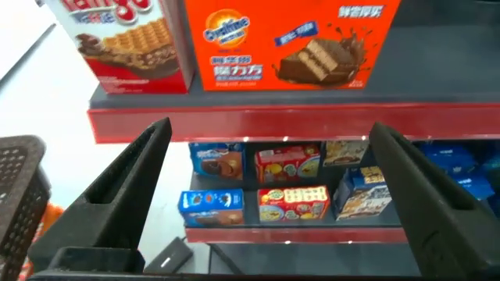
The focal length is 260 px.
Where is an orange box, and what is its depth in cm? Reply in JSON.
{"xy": [278, 44], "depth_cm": 21.9}
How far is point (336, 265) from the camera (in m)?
0.855
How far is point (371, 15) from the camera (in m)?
0.201
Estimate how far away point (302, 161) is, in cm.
56.7
